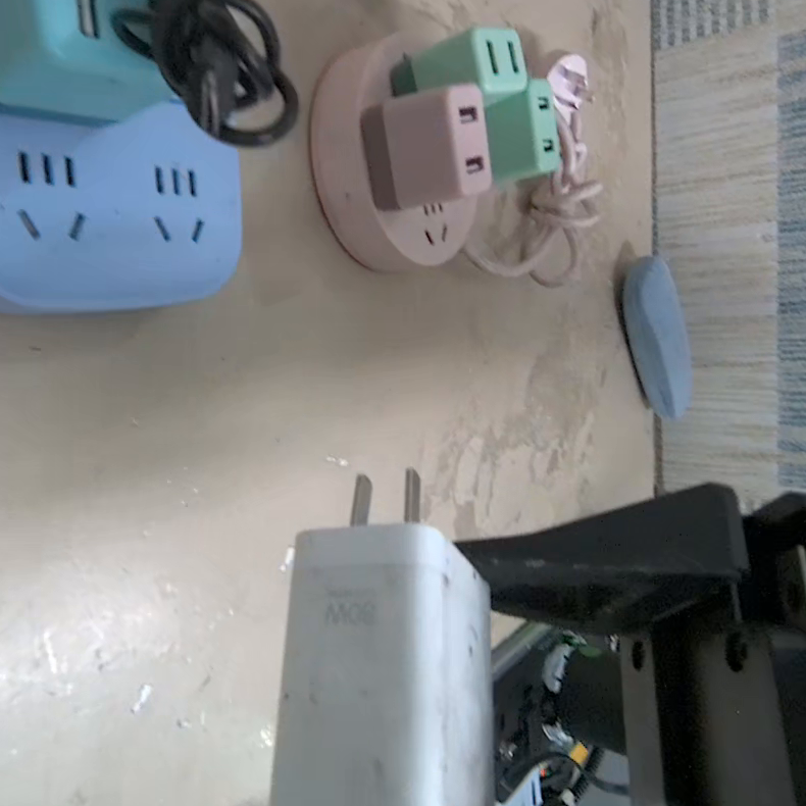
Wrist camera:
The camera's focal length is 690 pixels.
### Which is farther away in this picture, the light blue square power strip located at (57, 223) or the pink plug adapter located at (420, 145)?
The pink plug adapter

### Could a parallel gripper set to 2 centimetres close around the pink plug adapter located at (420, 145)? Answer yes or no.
No

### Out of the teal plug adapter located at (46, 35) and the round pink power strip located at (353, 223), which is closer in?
The teal plug adapter

